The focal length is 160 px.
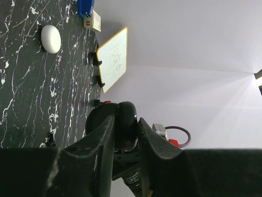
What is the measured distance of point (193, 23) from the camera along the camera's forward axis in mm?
693

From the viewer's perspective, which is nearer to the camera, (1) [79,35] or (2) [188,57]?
(1) [79,35]

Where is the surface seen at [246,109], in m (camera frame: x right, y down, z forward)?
(0.673, 0.056, 0.903)

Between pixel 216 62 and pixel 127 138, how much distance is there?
3.227 ft

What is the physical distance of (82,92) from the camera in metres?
0.548

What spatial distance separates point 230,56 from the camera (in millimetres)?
874

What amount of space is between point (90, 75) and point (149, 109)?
16.13 inches

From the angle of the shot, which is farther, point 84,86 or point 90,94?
point 90,94

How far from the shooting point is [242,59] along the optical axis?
894 millimetres

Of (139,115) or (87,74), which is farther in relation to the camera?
(139,115)

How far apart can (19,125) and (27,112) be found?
25 millimetres

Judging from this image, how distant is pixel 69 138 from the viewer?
442 millimetres

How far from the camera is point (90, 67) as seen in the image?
64.8cm

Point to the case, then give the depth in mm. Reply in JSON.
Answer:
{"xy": [51, 38], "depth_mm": 282}

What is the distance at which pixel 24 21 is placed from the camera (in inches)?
9.22

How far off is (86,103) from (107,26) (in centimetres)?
37.2

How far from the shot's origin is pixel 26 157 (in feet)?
0.108

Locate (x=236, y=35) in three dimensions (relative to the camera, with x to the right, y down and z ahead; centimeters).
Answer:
(50.6, -29.8, 74.0)
